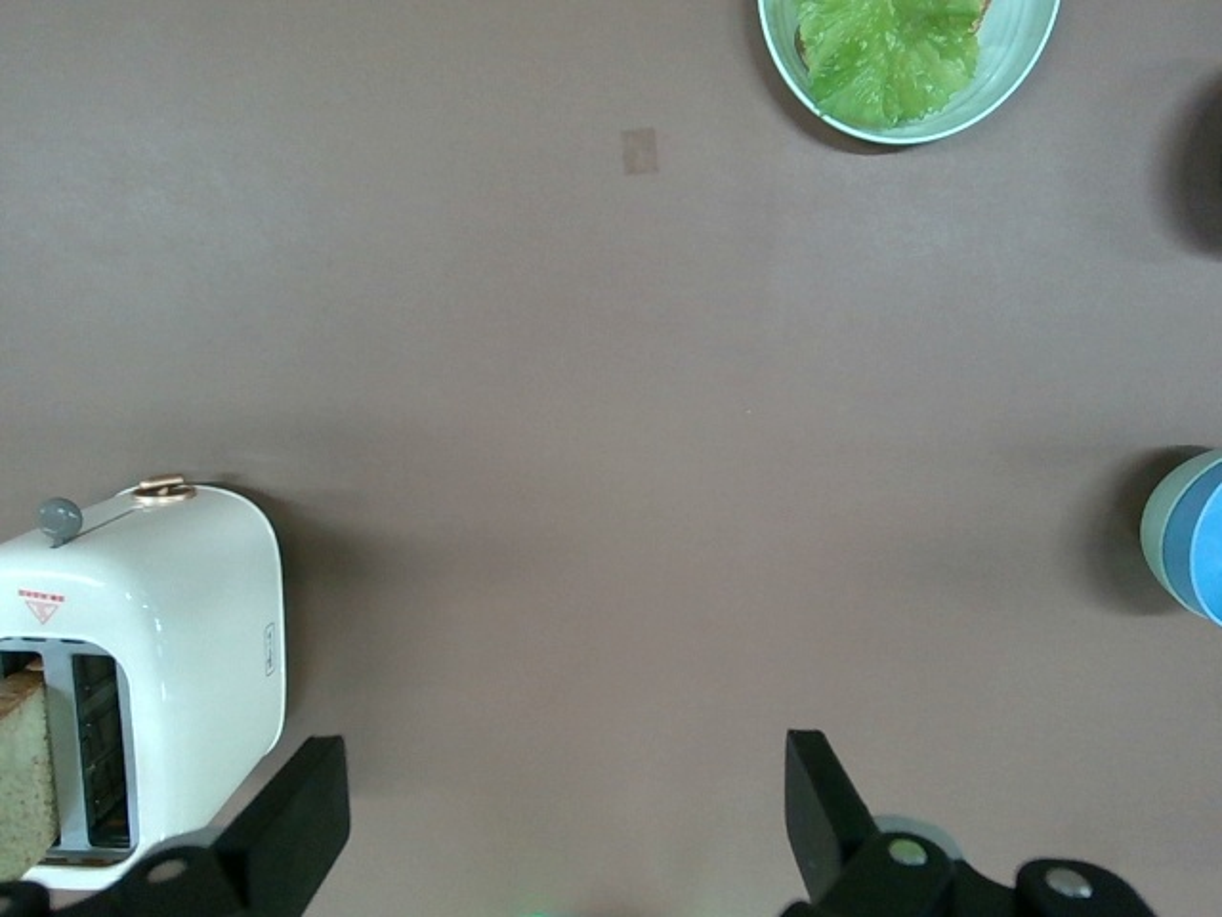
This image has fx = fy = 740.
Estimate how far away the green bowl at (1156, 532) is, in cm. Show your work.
Real span ≈ 10.2 cm
Opposite edges: (1180, 465), (1180, 604)
Apparent span = 604 - 465 = 139 px
Depth = focal length * real span / apparent span = 740 * 10.2 / 139 = 54.3 cm
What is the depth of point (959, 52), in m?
0.473
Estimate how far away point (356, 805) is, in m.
0.627
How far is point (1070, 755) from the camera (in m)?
0.621
